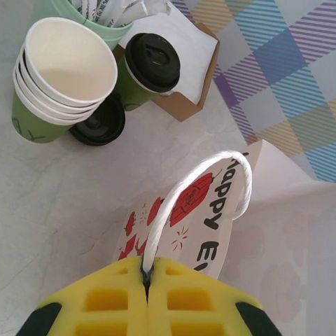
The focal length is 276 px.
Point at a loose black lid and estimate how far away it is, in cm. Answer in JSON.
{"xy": [99, 122], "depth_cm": 41.7}
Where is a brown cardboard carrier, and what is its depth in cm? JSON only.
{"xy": [197, 98], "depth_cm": 52.3}
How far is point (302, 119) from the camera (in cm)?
61.7
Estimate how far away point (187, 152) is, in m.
0.53
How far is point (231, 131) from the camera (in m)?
0.63
